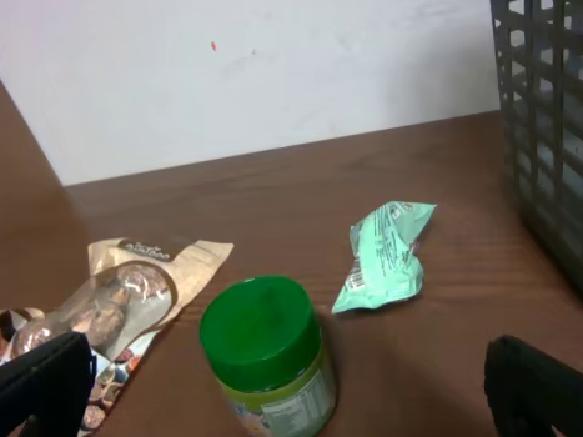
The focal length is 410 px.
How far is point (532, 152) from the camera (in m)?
0.296
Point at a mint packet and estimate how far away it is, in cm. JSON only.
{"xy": [386, 275], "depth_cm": 29.3}
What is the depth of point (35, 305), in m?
0.442
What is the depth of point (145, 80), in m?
0.607
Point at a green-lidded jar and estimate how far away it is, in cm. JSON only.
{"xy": [257, 330], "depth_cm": 22.1}
